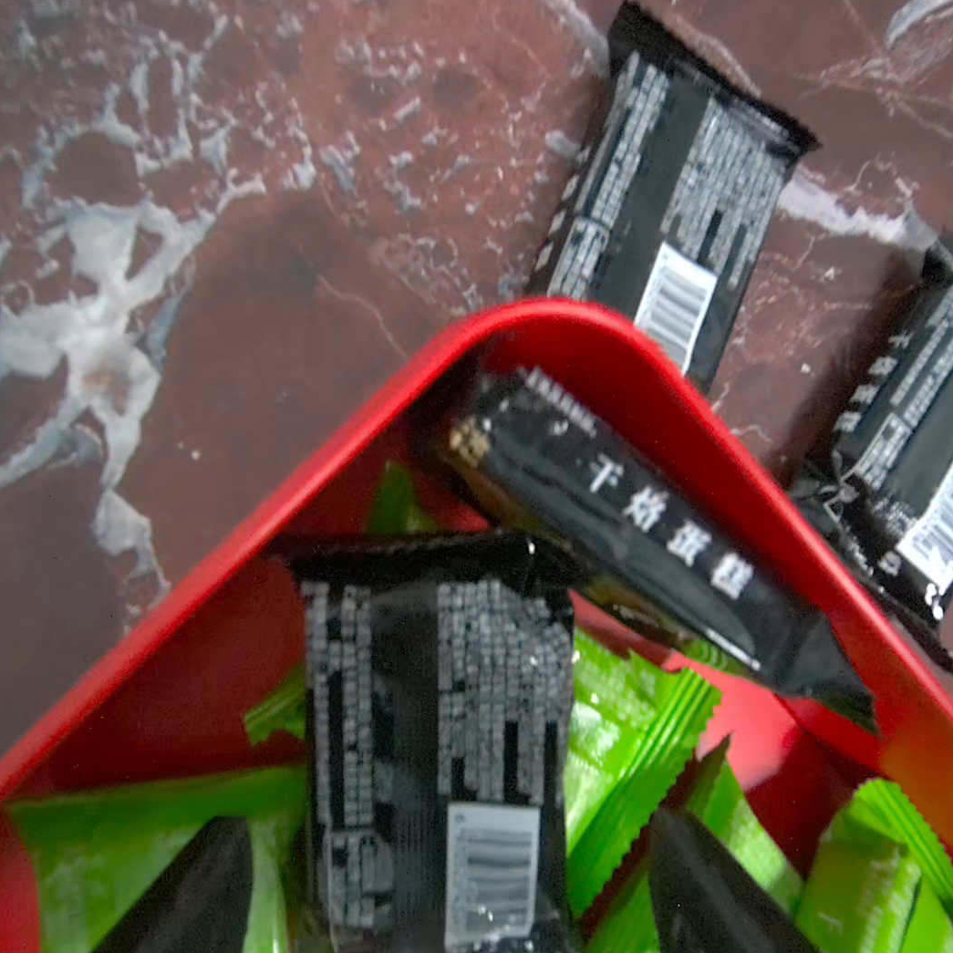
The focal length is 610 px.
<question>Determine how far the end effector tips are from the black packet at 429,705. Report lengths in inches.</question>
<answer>The fingertips are 0.8 inches from the black packet at 429,705.</answer>
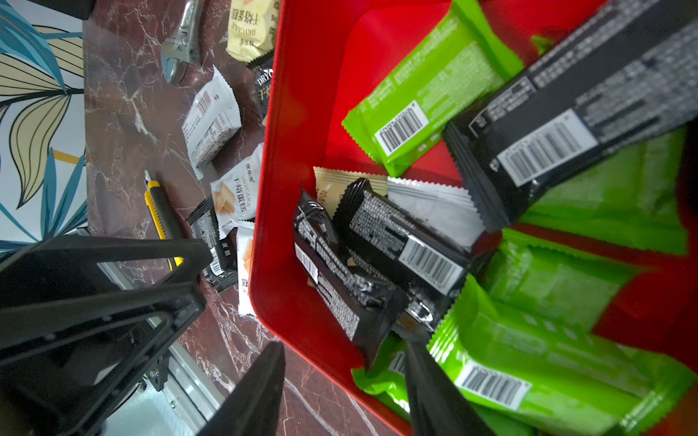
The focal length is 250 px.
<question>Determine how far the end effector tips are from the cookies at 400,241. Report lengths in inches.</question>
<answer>The fingertips are 2.2 inches from the cookies at 400,241.</answer>
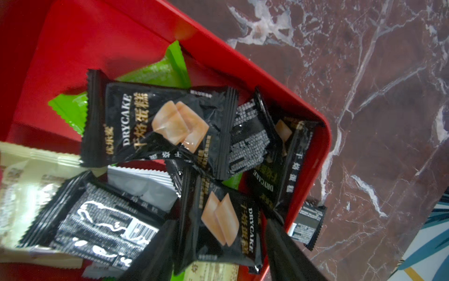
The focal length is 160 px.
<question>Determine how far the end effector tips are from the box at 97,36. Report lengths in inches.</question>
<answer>The fingertips are 5.4 inches from the box at 97,36.</answer>
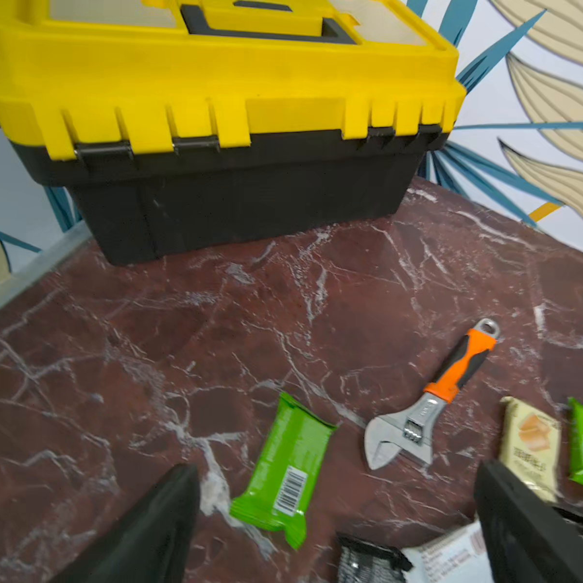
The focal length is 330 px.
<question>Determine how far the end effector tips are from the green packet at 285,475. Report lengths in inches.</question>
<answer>The fingertips are 6.3 inches from the green packet at 285,475.</answer>
